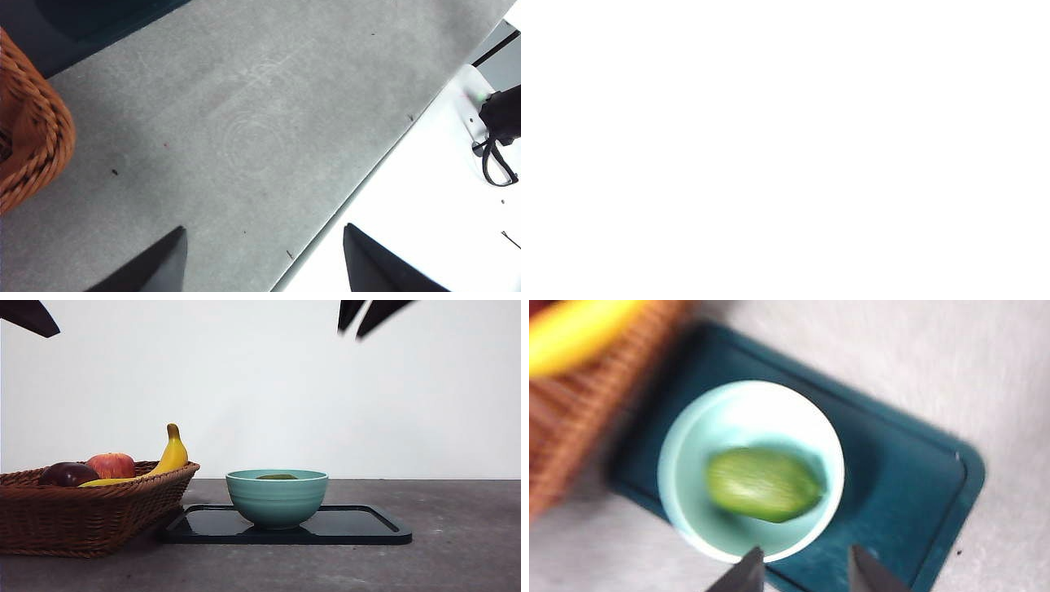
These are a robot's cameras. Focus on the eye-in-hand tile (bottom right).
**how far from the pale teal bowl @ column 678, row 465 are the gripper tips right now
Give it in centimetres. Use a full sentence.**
The pale teal bowl @ column 678, row 465 sits 20.3 cm from the gripper's fingertips.

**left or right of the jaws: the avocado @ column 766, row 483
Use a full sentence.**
To grasp the avocado @ column 766, row 483, the jaws have to slide left.

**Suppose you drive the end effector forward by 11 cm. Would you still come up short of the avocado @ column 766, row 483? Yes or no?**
yes

